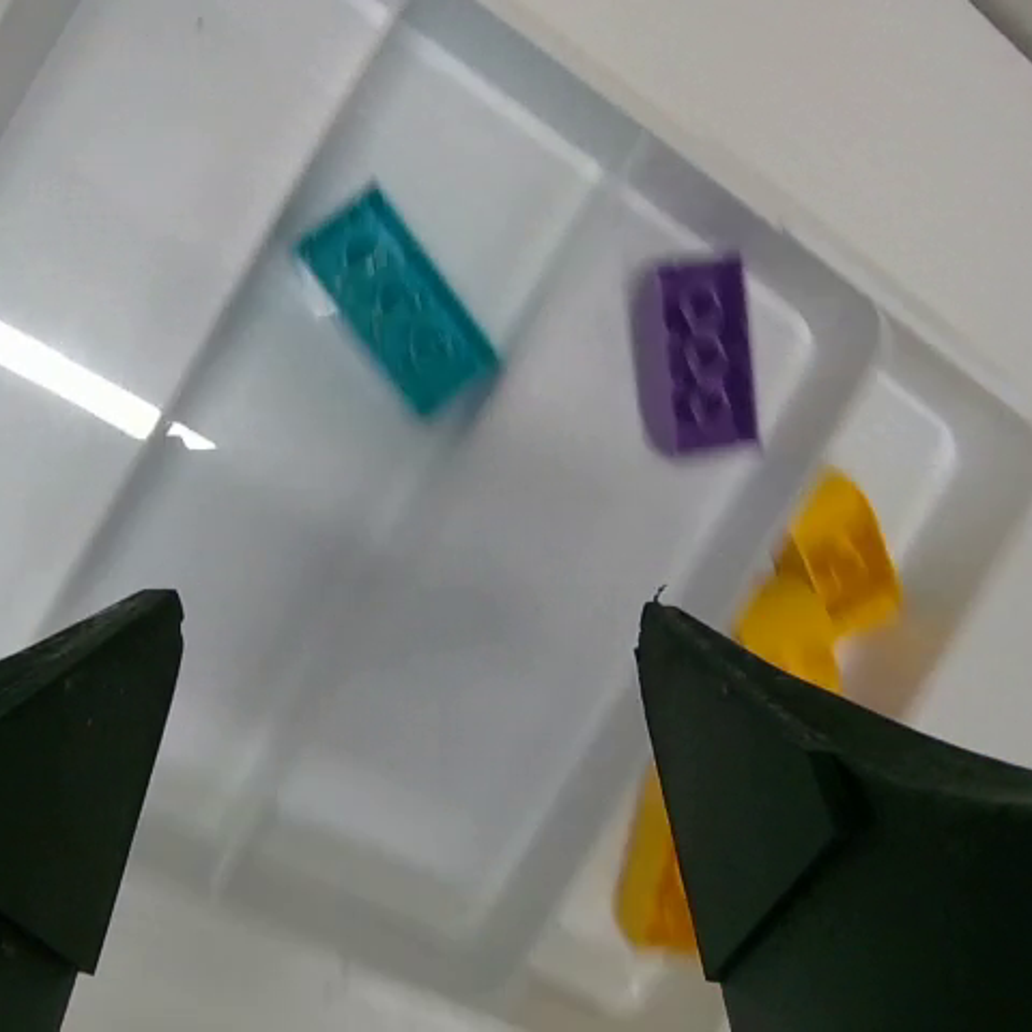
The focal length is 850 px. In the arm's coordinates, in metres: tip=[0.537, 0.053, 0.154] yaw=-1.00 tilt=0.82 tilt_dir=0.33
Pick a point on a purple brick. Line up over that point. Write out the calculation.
Purple brick: pixel (693, 366)
Where the gripper would land: (319, 538)
Error right in the picture ≈ 0.120 m
Error up in the picture ≈ 0.058 m
Picture right, in the arm's axes = (cos(yaw), sin(yaw)) = (cos(-1.00), sin(-1.00)) = (0.540, -0.841)
Picture up, in the arm's axes = (-sin(yaw), cos(yaw)) = (0.841, 0.540)
Move = error right · picture right + error up · picture up = 0.120 · (0.540, -0.841) + 0.058 · (0.841, 0.540) = (0.114, -0.070) m
New position = tip + move = (0.537, 0.053) + (0.114, -0.070) = (0.651, -0.017) m
Length of the move = √(0.114² + (-0.070)²) = 0.134 m
Already lined up (within 0.02 m)? 0.134 ≥ 0.02, so no
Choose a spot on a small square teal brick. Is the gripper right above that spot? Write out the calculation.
Small square teal brick: pixel (407, 317)
Where the gripper would land: (319, 538)
Error right in the picture ≈ 0.025 m
Error up in the picture ≈ 0.070 m
Picture right, in the arm's axes = (cos(yaw), sin(yaw)) = (cos(-1.00), sin(-1.00)) = (0.540, -0.841)
Picture up, in the arm's axes = (-sin(yaw), cos(yaw)) = (0.841, 0.540)
Move = error right · picture right + error up · picture up = 0.025 · (0.540, -0.841) + 0.070 · (0.841, 0.540) = (0.072, 0.017) m
New position = tip + move = (0.537, 0.053) + (0.072, 0.017) = (0.609, 0.070) m
Length of the move = √(0.072² + 0.017²) = 0.074 m
Lined up (within 0.02 m)? 0.074 ≥ 0.02, so no
